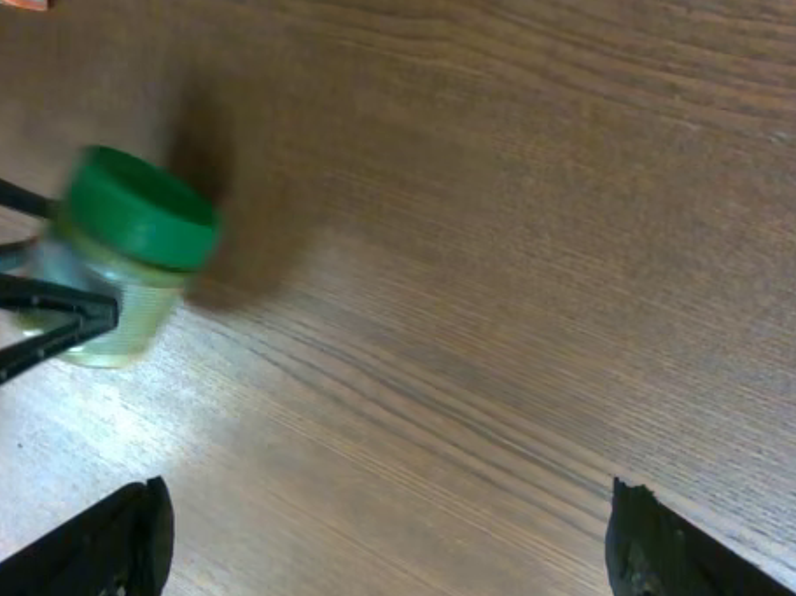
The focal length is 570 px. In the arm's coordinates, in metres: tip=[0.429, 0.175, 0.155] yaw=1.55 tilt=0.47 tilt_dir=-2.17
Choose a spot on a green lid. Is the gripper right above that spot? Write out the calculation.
Green lid: at (132, 207)
Spot straight below the gripper: (526, 333)
Offset right in the picture ≈ -0.146 m
Offset up in the picture ≈ 0.052 m
Picture right, in the arm's axes = (cos(yaw), sin(yaw)) = (cos(1.55), sin(1.55)) = (0.021, 1.000)
Picture up, in the arm's axes = (-sin(yaw), cos(yaw)) = (-1.000, 0.021)
Move = offset right · picture right + offset up · picture up = -0.146 · (0.021, 1.000) + 0.052 · (-1.000, 0.021) = (-0.055, -0.145) m
Goal = tip + move = (0.429, 0.175) + (-0.055, -0.145) = (0.374, 0.030) m
Length of the move = √((-0.055)² + (-0.145)²) = 0.155 m
Lined up (within 0.02 m)? 0.155 ≥ 0.02, so no
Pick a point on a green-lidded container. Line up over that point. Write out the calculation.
Green-lidded container: at (125, 245)
Spot straight below the gripper: (526, 333)
Offset right in the picture ≈ -0.150 m
Offset up in the picture ≈ 0.037 m
Picture right, in the arm's axes = (cos(yaw), sin(yaw)) = (cos(1.55), sin(1.55)) = (0.021, 1.000)
Picture up, in the arm's axes = (-sin(yaw), cos(yaw)) = (-1.000, 0.021)
Move = offset right · picture right + offset up · picture up = -0.150 · (0.021, 1.000) + 0.037 · (-1.000, 0.021) = (-0.040, -0.149) m
Goal = tip + move = (0.429, 0.175) + (-0.040, -0.149) = (0.389, 0.026) m
Length of the move = √((-0.040)² + (-0.149)²) = 0.154 m
Already lined up (within 0.02 m)? 0.154 ≥ 0.02, so no
